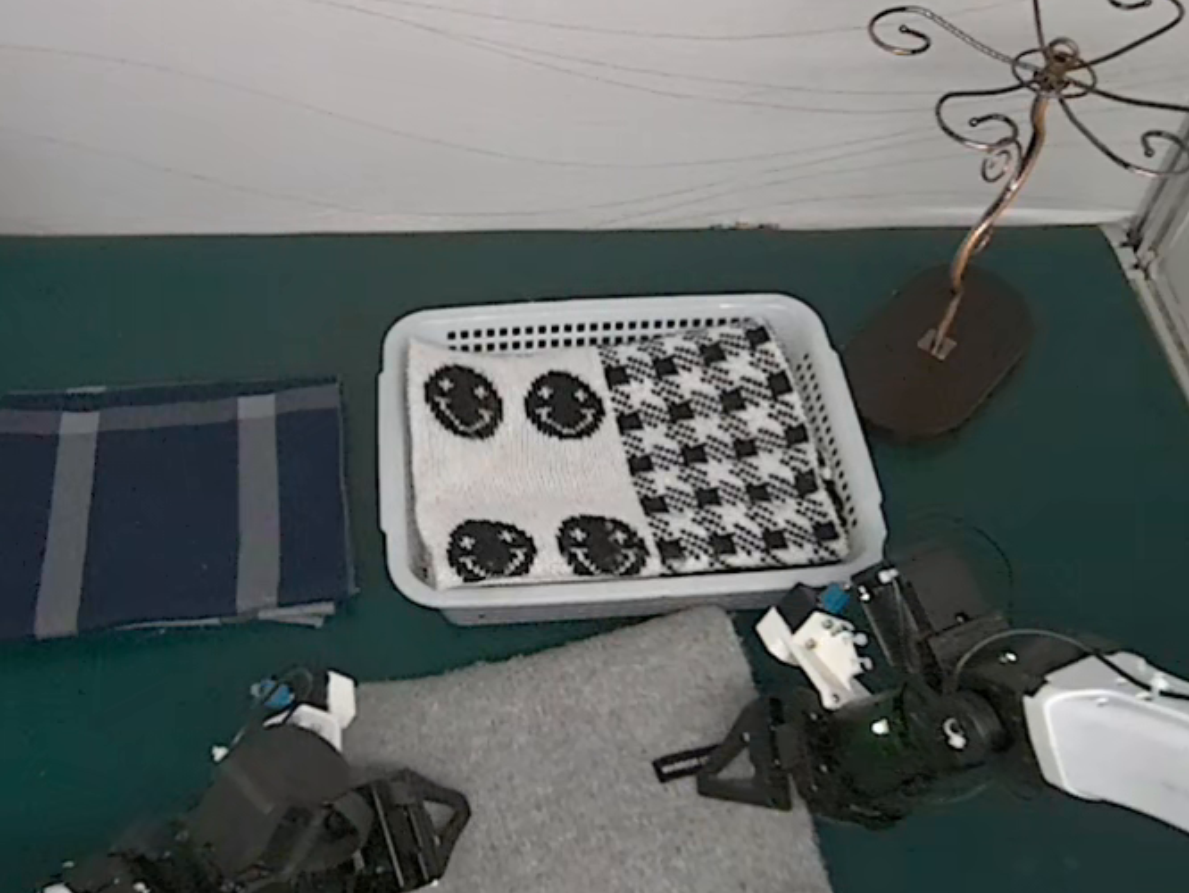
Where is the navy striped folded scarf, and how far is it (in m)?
(88, 508), 1.013 m
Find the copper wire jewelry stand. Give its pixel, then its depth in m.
(938, 352), 1.124 m
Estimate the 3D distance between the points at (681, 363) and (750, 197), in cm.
29.0
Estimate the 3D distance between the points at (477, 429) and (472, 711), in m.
0.21
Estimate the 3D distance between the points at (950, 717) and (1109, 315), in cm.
64.5
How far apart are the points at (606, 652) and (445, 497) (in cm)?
15.6
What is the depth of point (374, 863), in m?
0.76
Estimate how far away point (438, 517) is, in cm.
91.3
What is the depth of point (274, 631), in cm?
97.1
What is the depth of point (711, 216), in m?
1.26
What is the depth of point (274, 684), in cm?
80.6
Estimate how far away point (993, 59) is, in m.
0.91
